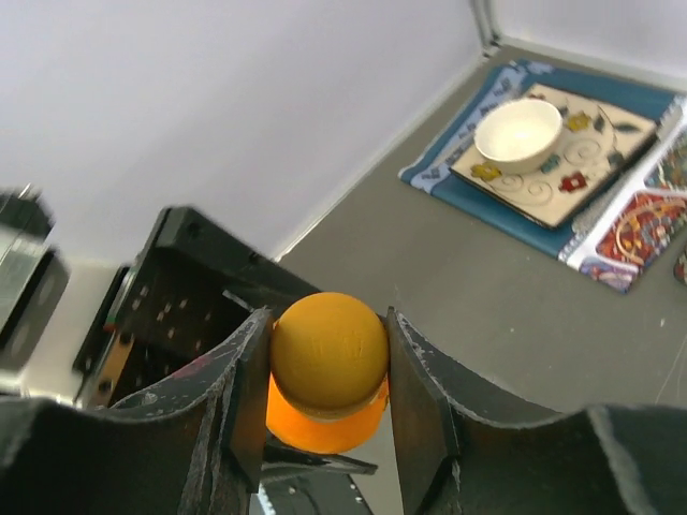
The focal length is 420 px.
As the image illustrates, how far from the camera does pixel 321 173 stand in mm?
838

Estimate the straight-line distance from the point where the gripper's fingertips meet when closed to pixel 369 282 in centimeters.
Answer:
53.9

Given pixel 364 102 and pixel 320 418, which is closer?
pixel 320 418

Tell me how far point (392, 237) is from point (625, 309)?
345 mm

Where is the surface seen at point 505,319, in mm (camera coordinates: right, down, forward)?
(213, 77, 553)

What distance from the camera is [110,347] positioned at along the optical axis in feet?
0.550

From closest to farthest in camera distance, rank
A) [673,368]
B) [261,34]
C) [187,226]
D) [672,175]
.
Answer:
[187,226]
[673,368]
[672,175]
[261,34]

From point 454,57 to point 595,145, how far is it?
1.249ft

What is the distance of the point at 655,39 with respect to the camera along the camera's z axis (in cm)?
60.3

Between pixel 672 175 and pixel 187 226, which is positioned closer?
pixel 187 226

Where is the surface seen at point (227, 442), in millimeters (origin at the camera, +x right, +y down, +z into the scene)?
(-23, 35, 82)

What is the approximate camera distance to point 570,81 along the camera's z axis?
0.681m

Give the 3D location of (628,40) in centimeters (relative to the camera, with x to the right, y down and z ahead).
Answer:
(43.6, -33.7, 63.6)

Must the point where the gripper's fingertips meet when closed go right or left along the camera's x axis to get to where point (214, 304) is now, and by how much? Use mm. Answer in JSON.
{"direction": "left", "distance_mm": 59}

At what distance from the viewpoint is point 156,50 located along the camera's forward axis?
1.900ft

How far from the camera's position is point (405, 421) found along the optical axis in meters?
0.111

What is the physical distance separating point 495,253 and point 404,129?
0.349m

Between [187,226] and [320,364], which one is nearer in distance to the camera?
[320,364]

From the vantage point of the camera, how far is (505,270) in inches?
23.08

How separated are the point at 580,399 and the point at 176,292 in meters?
0.466

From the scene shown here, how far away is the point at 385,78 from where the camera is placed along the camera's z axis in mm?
796

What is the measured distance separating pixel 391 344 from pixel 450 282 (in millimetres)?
502

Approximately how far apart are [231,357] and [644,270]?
1.836 feet

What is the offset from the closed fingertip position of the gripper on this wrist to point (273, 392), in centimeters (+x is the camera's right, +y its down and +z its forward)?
(-2.2, 2.8, 0.4)

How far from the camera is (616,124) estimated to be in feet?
1.951

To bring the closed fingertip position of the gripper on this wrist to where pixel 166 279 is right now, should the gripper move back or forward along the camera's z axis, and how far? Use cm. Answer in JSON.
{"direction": "forward", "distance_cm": 3.5}

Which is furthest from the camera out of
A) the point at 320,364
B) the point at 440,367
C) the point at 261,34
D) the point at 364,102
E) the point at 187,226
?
the point at 364,102
